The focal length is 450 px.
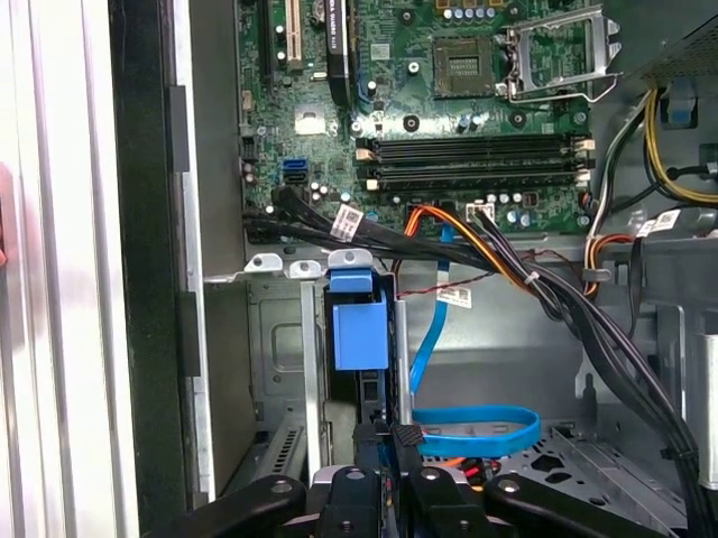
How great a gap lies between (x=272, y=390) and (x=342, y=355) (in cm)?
17.4

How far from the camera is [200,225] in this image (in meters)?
0.168

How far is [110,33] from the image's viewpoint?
0.157 m

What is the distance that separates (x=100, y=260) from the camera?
1.108ft

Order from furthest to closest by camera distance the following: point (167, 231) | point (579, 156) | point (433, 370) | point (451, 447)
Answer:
point (433, 370)
point (579, 156)
point (451, 447)
point (167, 231)

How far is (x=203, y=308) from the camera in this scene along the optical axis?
6.57 inches

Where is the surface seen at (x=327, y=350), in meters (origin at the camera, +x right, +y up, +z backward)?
(-0.012, -0.031, -0.183)

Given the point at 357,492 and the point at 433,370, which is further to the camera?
the point at 433,370

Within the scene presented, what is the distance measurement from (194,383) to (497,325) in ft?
0.775

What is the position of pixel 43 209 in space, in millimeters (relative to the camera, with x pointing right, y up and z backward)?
(-240, 50, -338)

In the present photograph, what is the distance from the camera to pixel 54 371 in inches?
13.40

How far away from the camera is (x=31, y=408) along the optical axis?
1.117 ft

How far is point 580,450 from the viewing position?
301mm

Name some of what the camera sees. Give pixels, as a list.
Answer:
- blue flat cable (485, 444)

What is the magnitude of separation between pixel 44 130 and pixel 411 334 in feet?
1.049

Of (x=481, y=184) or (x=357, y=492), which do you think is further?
(x=481, y=184)

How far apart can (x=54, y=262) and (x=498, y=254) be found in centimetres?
32.5

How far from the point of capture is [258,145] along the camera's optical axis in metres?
0.312
